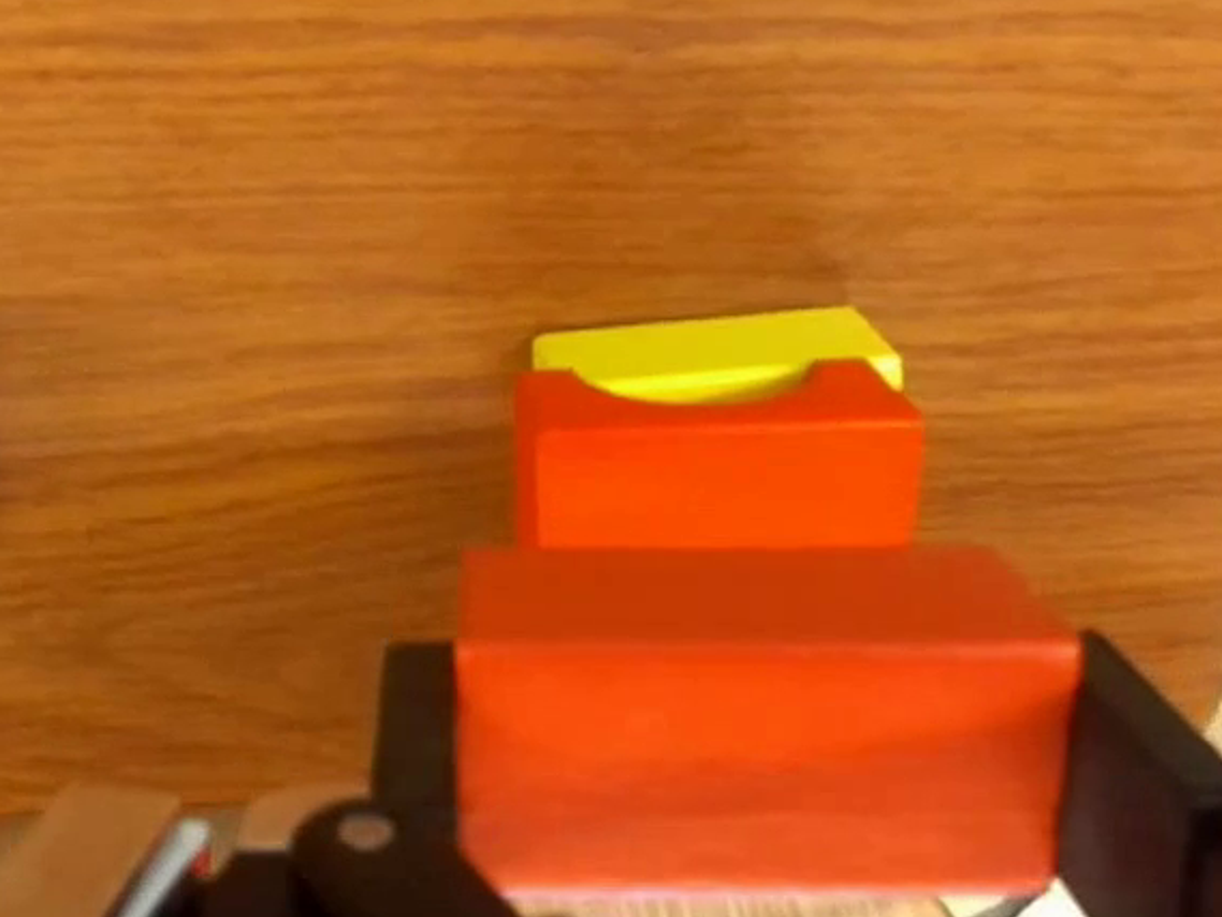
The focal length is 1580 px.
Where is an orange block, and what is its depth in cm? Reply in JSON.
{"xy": [754, 720], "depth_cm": 15.6}
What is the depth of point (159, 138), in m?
0.27
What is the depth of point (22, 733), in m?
0.32
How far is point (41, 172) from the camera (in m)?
0.27
